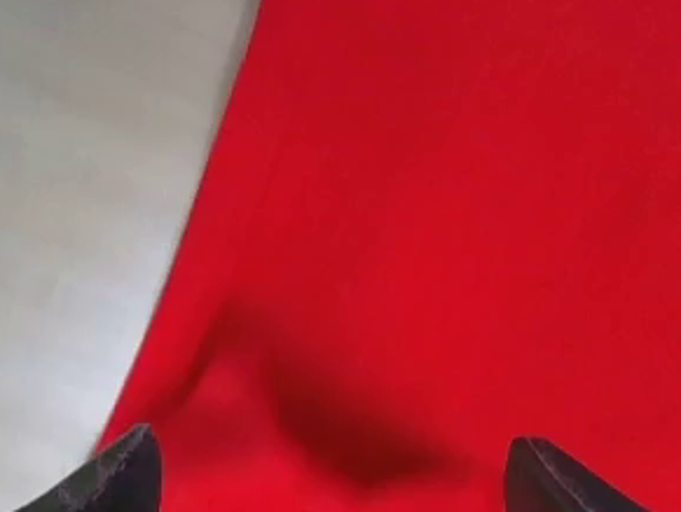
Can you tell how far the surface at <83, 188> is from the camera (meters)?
0.251m or so.

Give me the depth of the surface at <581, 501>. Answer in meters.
The depth is 0.111m.

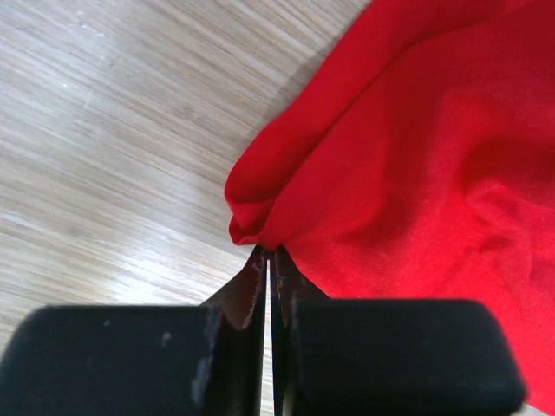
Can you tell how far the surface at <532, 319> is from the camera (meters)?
0.189m or so.

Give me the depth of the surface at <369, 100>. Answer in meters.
The depth is 0.122m.

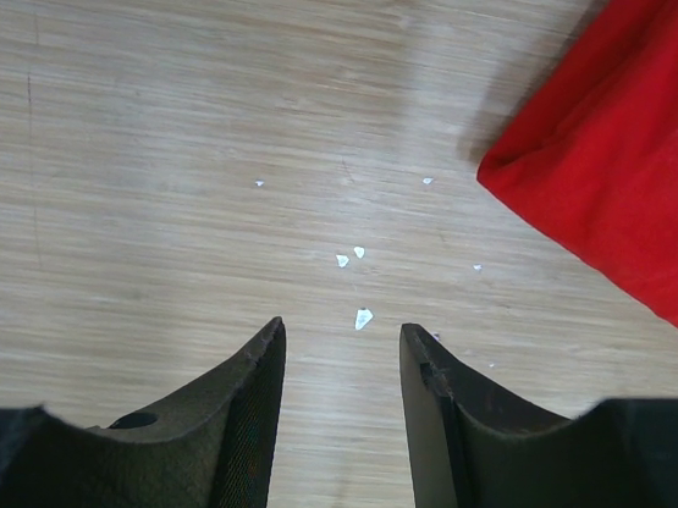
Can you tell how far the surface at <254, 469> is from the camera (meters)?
0.094m or so.

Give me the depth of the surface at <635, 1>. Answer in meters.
The depth is 0.188m.

